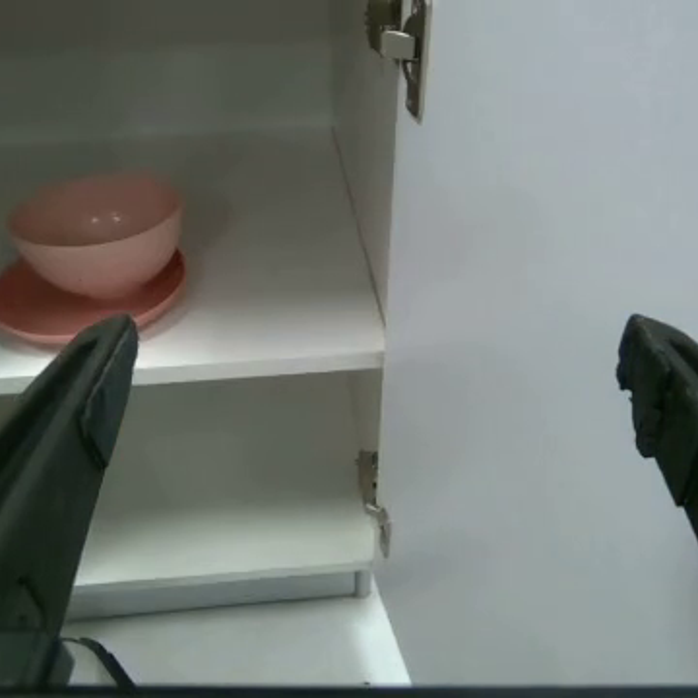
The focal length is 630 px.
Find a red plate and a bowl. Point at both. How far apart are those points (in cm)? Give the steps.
Red plate: pixel (41, 313), depth ≈ 50.3 cm
Bowl: pixel (97, 223), depth ≈ 56.5 cm
Offset across the image ≈ 8.7 cm
Depth offset = 56.5 - 50.3 = 6.2 cm
Distance = √(offset across the image² + depth offset²) = √(8.7² + 6.2²) = 10.7 cm
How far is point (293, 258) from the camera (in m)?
0.569
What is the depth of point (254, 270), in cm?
55.7
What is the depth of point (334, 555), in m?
0.659
